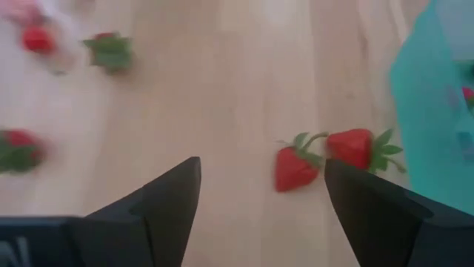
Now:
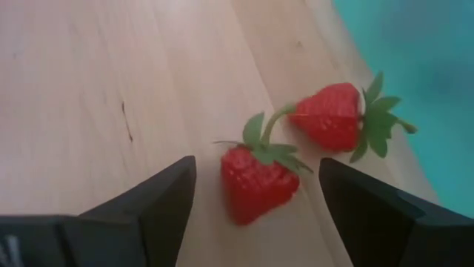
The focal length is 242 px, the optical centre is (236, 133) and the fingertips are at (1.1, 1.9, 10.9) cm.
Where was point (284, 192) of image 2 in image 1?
[307, 178]
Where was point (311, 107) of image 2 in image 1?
[338, 138]
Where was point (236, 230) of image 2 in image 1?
[275, 194]
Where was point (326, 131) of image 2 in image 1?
[343, 154]
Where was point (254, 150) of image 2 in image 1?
[296, 151]
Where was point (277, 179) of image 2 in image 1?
[303, 170]
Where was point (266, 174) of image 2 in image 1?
[298, 165]
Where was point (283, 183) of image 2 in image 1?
[306, 173]
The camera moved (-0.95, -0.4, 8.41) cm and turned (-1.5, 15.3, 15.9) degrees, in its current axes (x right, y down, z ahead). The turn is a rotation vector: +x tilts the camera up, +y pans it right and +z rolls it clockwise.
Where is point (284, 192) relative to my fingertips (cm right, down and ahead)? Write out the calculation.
Same point in image 1: (307, 178)
Lens distortion: small
With the camera's turn undone = (307, 178) rotated by (1.5, -15.3, -15.9) degrees = (249, 158)
Parallax in x = 249 - 284 = -35 px
Pixels from centre = 249 - 236 = 13 px
Depth = (focal length * move right - pixels from centre * move ahead) / parallax = (242 * (-0.95) - 13 * 8.41) / (-35) = (-229.9 - 109.33) / (-35) = -339.23 / (-35) = 9.7 cm
Right of the camera = (x - centre x) * depth / focal length = (284 - 236) * 9.7 / 242 = 1.9 cm
Down from the camera = (y - centre y) * depth / focal length = (192 - 133) * 9.7 / 242 = 2.4 cm
From the fingertips = (right, down, depth) - fingertips = (1.9, 2.4, 9.7) - (1.1, 1.9, 10.9) = (0.8, 0.5, -1.2) cm
If I closed now, would that point be between the fingertips? yes
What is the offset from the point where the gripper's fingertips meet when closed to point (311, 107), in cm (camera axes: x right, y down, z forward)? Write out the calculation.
Same point in image 1: (338, 138)
Lens distortion: small
With the camera's turn undone = (338, 138) rotated by (1.5, -15.3, -15.9) degrees = (266, 114)
Parallax in x = 266 - 311 = -45 px
Pixels from centre = 266 - 236 = 30 px
Depth = (focal length * move right - pixels from centre * move ahead) / parallax = (242 * (-0.95) - 30 * 8.41) / (-45) = (-229.9 - 252.3) / (-45) = -482.2 / (-45) = 10.7 cm
Right of the camera = (x - centre x) * depth / focal length = (311 - 236) * 10.7 / 242 = 3.3 cm
Down from the camera = (y - centre y) * depth / focal length = (107 - 133) * 10.7 / 242 = -1.1 cm
From the fingertips = (right, down, depth) - fingertips = (3.3, -1.1, 10.7) - (1.1, 1.9, 10.9) = (2.2, -3.0, -0.2) cm
If I closed now, would that point be between the fingertips? no
